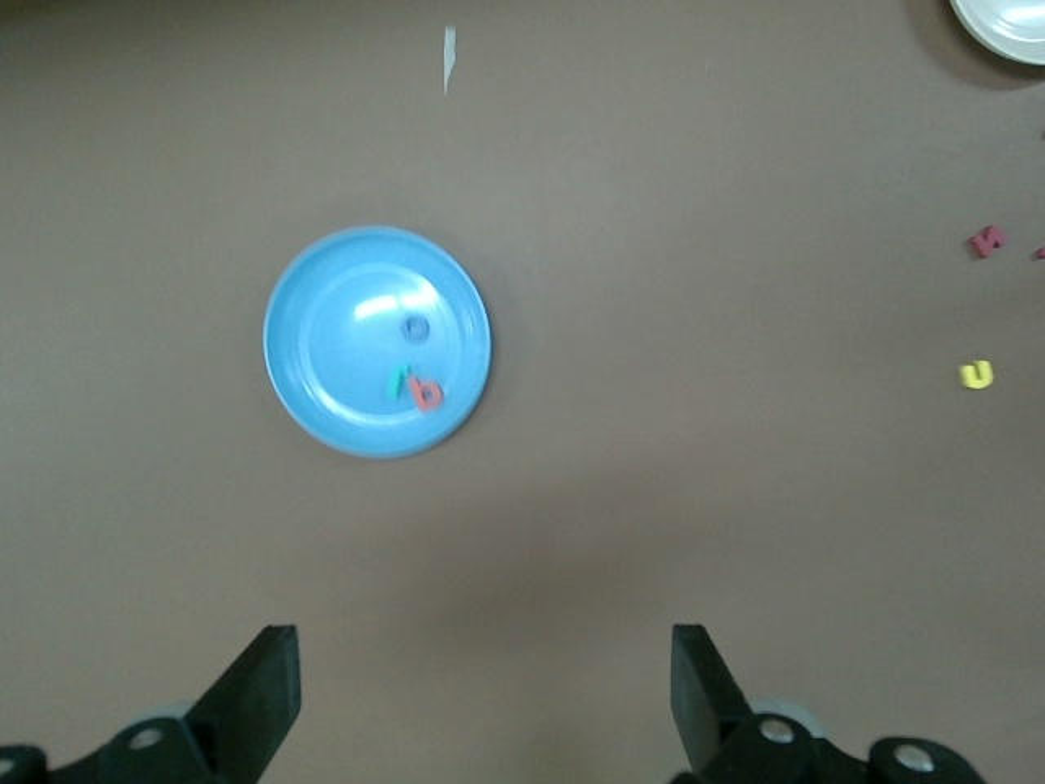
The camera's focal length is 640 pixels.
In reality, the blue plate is 19.9 centimeters wide.
